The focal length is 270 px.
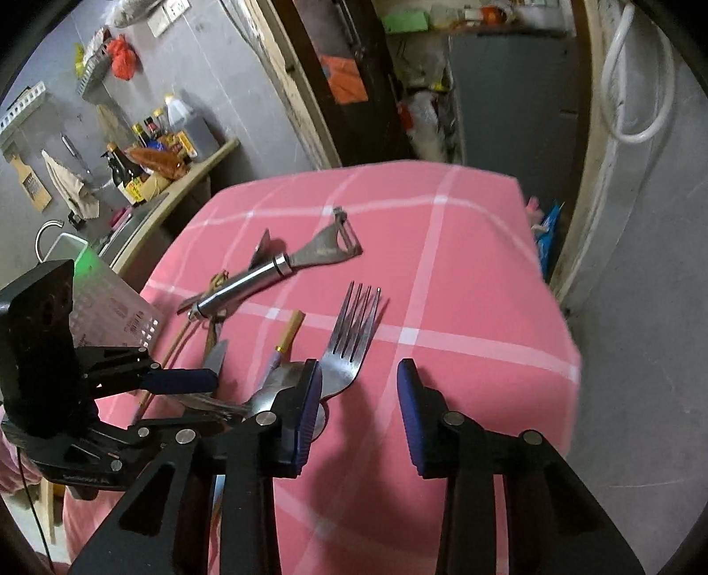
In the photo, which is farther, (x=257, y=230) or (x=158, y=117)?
(x=158, y=117)

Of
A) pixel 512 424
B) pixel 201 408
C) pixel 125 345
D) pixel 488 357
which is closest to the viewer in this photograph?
pixel 512 424

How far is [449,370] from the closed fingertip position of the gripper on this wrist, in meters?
0.045

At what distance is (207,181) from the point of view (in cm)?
65.1

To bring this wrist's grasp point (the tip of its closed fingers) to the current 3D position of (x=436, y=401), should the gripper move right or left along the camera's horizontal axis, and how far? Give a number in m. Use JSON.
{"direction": "right", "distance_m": 0.027}

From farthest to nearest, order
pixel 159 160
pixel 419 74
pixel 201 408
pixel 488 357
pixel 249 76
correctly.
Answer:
pixel 419 74, pixel 159 160, pixel 249 76, pixel 201 408, pixel 488 357

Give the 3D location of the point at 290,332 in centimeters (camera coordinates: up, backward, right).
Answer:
(-2.2, -17.1, -4.2)

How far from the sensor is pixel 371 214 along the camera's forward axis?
0.206m

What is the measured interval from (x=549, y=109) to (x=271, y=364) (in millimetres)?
1017

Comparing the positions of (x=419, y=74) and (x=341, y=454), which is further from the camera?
(x=419, y=74)

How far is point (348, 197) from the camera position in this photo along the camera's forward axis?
232 millimetres

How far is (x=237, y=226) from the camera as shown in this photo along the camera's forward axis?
280mm

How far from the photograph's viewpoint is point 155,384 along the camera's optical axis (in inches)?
5.50

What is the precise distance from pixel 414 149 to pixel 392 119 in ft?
0.777

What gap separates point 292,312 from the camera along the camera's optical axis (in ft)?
0.586

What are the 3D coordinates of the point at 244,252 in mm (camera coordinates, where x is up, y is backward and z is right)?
(44, -248, -108)

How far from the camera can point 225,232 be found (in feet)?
0.937

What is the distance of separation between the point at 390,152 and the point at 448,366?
1486mm

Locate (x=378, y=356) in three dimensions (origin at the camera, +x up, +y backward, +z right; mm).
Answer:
(-31, -141, 12)

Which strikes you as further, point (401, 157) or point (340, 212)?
point (401, 157)

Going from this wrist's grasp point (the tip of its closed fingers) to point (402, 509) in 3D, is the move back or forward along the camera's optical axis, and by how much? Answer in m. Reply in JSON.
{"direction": "back", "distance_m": 0.041}

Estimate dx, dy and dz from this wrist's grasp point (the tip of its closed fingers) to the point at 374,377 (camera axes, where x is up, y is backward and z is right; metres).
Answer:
(-0.004, -0.006, 0.008)

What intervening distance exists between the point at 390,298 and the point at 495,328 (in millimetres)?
62

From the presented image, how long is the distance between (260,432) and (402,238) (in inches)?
5.80

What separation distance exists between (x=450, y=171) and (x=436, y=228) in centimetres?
9.8

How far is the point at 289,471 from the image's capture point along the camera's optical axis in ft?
0.205

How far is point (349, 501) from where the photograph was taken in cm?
9.7
